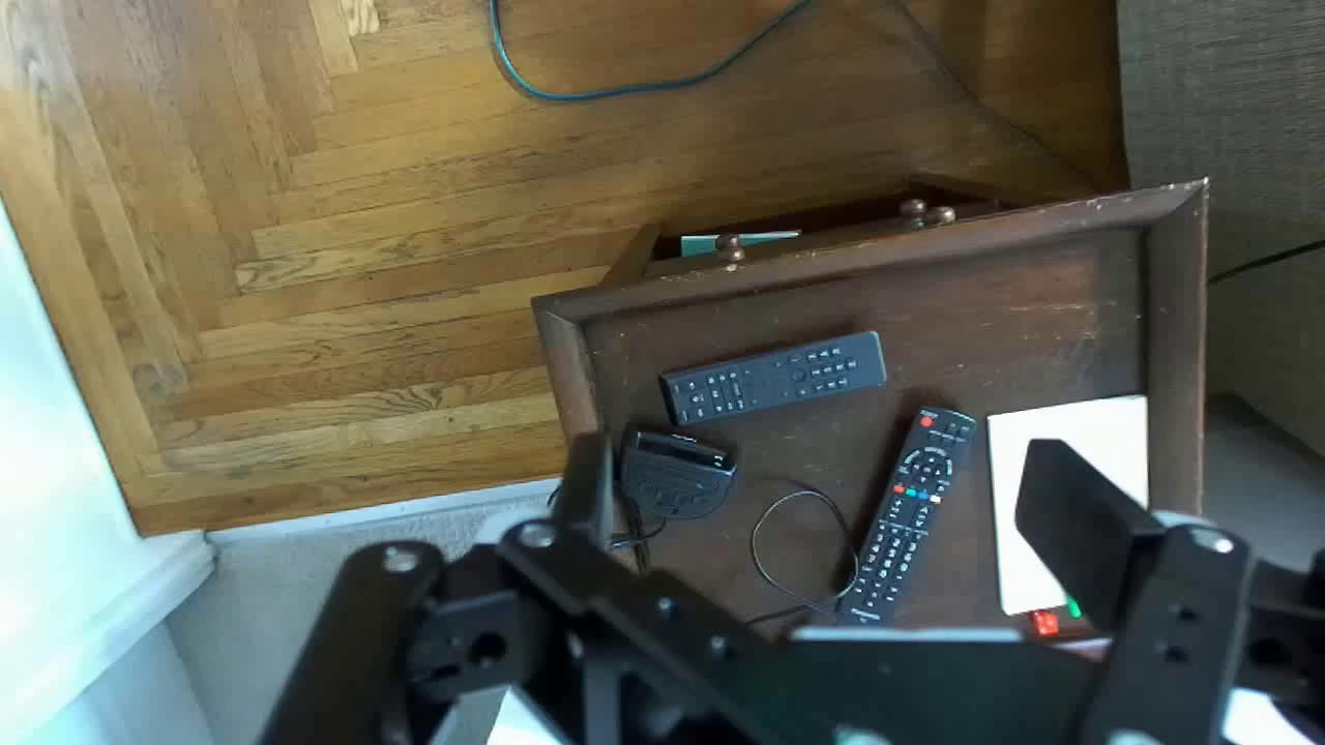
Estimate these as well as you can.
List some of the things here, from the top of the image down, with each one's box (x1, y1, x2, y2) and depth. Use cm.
1. black remote control: [661, 331, 886, 425]; 60.2 cm
2. black remote control: [837, 407, 976, 626]; 61.8 cm

